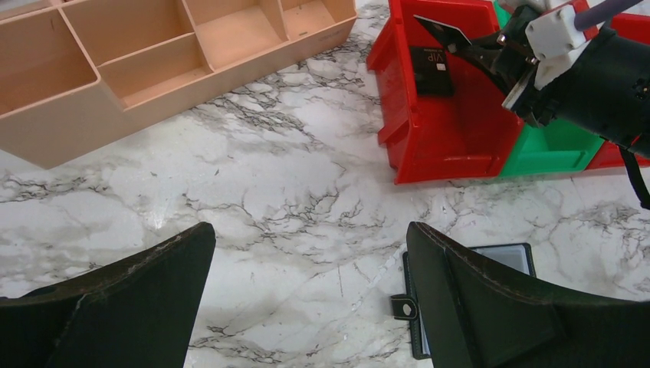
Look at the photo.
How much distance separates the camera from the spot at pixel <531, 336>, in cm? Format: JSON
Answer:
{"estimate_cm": 6.2}
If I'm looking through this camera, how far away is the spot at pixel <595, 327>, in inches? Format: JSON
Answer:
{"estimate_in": 1.9}
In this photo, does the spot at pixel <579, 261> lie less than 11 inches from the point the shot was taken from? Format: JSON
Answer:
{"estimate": false}
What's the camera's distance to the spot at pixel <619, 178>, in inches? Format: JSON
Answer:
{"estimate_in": 17.3}
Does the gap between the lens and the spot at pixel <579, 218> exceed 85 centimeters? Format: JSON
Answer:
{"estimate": false}
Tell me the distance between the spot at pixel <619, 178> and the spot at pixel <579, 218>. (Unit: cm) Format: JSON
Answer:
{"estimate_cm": 9.8}
